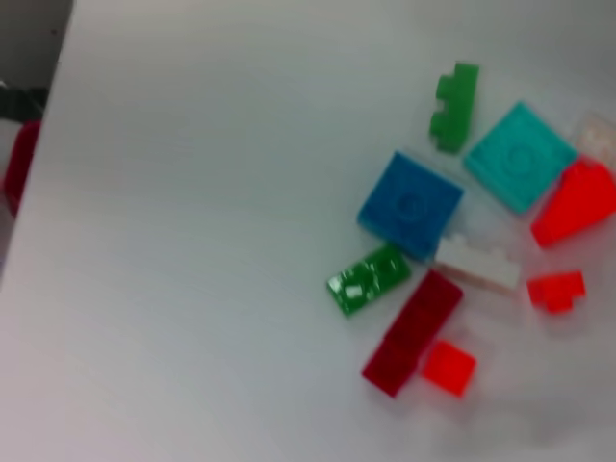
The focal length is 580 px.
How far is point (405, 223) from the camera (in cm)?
22.8
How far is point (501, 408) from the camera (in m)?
0.23
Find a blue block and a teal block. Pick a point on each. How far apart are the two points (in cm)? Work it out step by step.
Blue block: pixel (411, 204), depth ≈ 23.0 cm
Teal block: pixel (520, 157), depth ≈ 23.4 cm
Difference in the image plane ≈ 4.8 cm
Depth difference = 23.4 − 23.0 = 0.4 cm
Straight-line distance = √(difference in the image plane² + depth difference²) = √(4.8² + 0.4²) = 4.8 cm
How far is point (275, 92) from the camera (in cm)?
25.1
